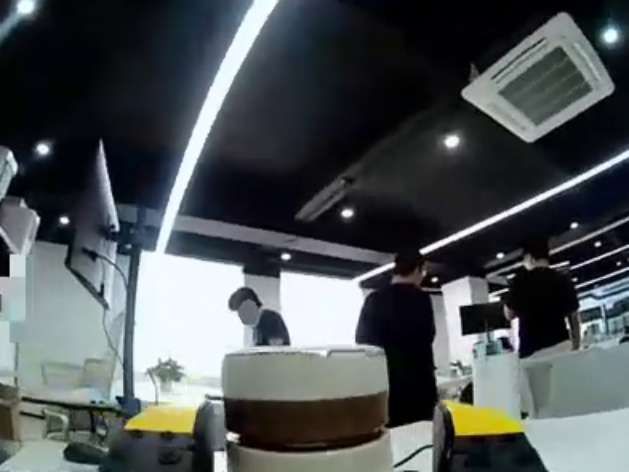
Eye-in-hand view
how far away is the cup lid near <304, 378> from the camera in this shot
0.1 m

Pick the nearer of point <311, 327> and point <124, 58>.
point <124, 58>

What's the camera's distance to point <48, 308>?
3.1 m

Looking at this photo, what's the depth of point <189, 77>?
2.2 m

